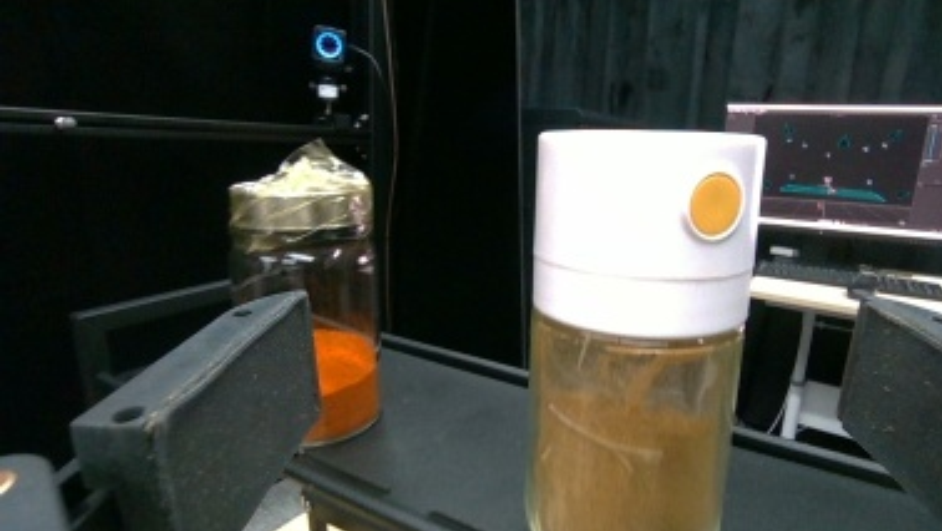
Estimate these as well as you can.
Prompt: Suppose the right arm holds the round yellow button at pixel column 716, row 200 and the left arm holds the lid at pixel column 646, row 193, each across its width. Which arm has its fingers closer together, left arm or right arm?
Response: right arm

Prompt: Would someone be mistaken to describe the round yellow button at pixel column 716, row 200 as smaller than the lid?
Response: no

